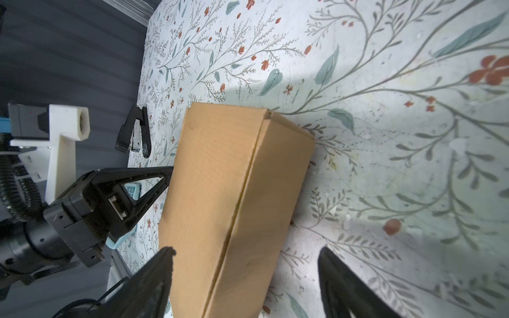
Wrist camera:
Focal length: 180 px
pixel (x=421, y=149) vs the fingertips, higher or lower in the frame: higher
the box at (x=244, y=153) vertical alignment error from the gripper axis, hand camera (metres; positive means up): 0.040
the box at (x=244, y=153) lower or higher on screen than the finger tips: higher
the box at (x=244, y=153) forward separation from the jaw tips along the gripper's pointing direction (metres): 0.036
